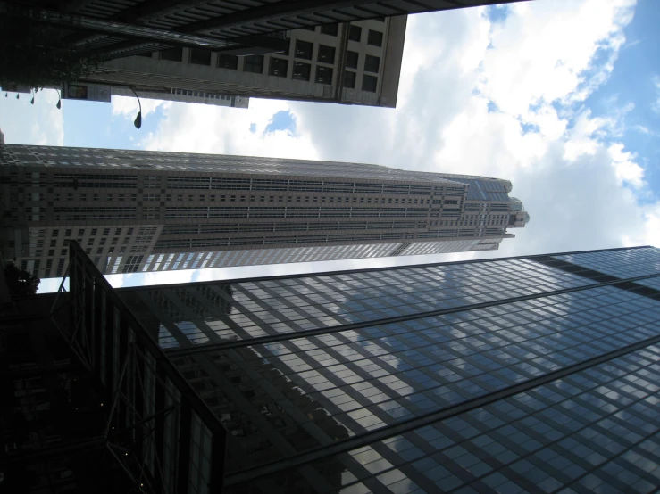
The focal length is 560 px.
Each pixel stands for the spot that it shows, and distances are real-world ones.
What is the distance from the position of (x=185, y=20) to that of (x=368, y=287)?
142 ft

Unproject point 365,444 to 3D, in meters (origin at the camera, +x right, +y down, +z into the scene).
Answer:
(2.37, 13.14, 36.88)

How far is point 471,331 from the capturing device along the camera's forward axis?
211 feet

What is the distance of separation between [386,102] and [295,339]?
40303mm

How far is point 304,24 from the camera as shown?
3766 centimetres

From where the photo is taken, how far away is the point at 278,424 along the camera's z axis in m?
36.9

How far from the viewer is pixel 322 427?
124ft

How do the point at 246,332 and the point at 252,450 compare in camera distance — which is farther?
the point at 246,332

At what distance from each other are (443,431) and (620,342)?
1573 inches

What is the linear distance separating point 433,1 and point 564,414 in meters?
36.0

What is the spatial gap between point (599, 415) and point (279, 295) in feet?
113

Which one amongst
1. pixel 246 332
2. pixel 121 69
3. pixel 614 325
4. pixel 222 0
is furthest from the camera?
pixel 614 325

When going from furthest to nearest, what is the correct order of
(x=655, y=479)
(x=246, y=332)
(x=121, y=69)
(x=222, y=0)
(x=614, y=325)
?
(x=614, y=325) > (x=121, y=69) > (x=246, y=332) > (x=655, y=479) > (x=222, y=0)

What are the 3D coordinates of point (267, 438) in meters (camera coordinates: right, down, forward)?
(-3.95, 12.11, 35.09)

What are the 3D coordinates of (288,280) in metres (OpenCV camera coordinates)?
(-5.30, 4.23, 70.12)

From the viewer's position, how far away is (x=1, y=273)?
42938mm

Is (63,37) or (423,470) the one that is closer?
(423,470)

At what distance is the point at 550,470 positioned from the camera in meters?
37.4

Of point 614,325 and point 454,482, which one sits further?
point 614,325

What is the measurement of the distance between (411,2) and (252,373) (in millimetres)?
28741

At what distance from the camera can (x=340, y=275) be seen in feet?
253

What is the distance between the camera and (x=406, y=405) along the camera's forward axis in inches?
1718

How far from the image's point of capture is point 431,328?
62812 mm
